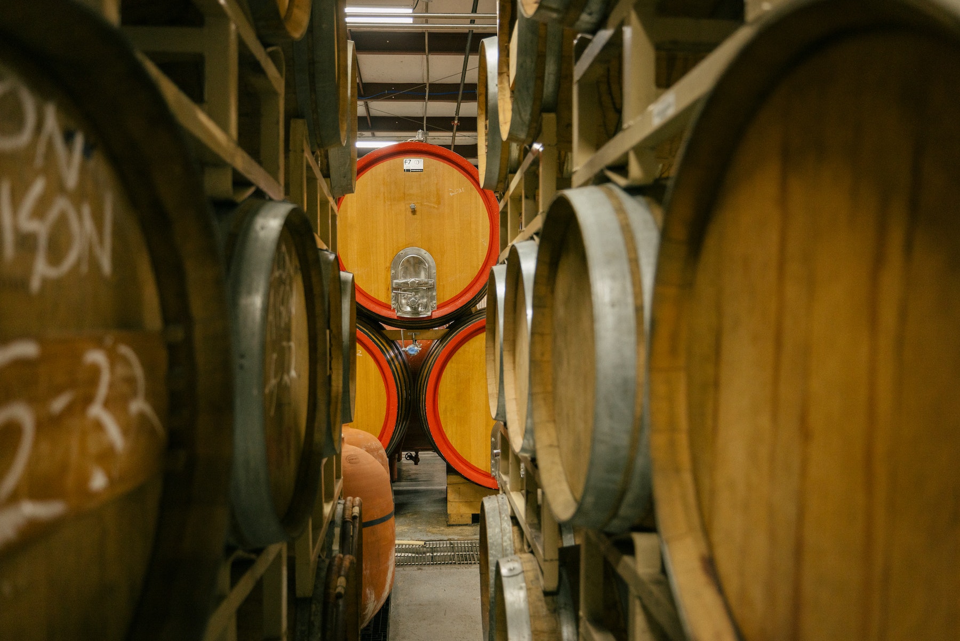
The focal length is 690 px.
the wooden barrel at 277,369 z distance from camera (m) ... 1.4
